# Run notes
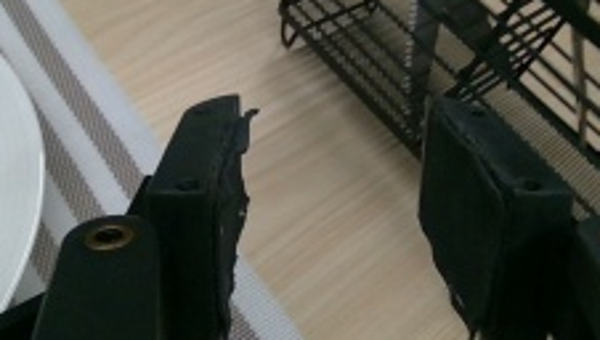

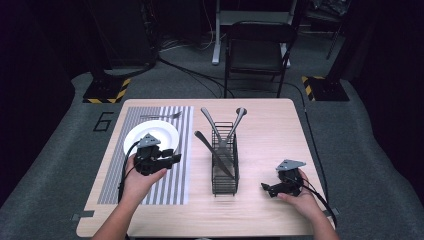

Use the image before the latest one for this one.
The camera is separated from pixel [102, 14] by 29.5 centimetres.
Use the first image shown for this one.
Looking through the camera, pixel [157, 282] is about 6.3 centimetres away.
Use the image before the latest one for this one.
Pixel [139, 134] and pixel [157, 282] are 21.2 centimetres apart.
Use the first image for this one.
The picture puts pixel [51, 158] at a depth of 25.0 centimetres.
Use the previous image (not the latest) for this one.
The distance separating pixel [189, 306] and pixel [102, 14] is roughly 25.5 centimetres.
